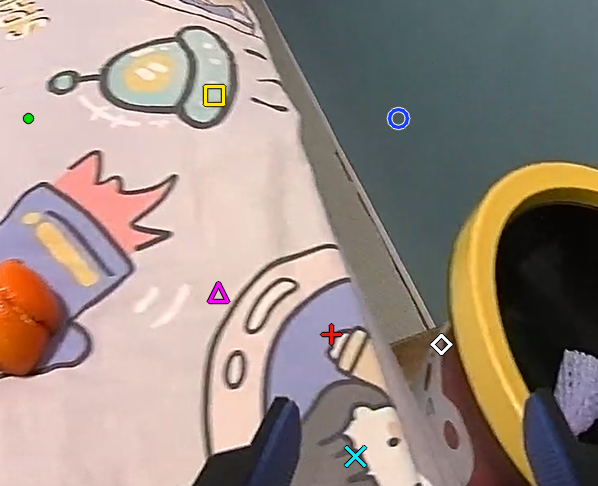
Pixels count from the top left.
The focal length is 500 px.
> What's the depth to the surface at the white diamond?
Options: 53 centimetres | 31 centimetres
31 centimetres
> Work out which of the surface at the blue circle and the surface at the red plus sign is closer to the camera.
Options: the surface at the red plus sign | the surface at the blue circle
the surface at the red plus sign
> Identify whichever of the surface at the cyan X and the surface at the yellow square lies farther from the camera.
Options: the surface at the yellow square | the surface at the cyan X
the surface at the yellow square
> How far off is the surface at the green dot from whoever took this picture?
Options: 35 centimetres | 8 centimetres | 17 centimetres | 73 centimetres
35 centimetres
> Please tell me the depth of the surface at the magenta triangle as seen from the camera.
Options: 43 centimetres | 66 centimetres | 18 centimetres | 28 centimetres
28 centimetres
